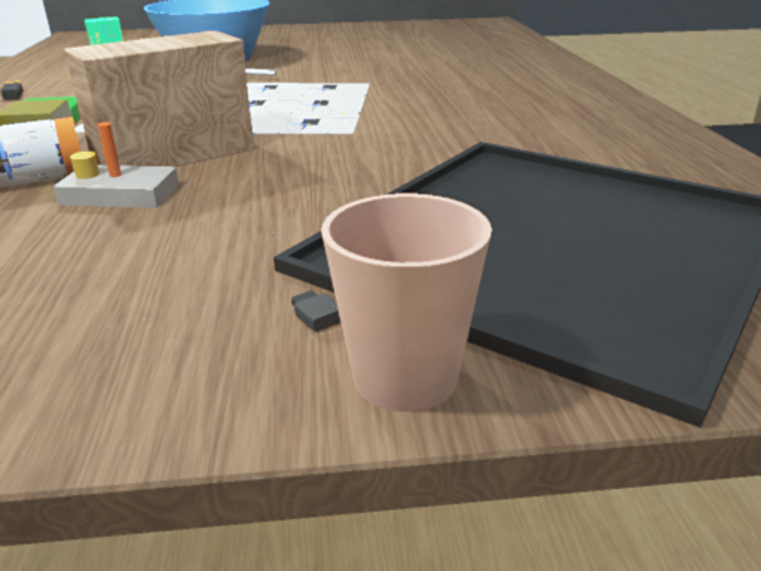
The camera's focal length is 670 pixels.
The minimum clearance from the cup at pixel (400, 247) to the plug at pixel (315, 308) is 34 mm.
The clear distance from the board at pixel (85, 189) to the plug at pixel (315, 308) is 193 mm.
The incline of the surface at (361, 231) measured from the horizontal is 82°.
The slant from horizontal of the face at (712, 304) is 0°.
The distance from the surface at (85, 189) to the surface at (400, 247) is 310 mm.
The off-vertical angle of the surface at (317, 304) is 87°.
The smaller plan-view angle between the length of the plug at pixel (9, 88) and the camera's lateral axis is 71°.
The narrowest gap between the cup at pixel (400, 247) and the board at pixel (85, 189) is 256 mm.
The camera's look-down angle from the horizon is 30°.
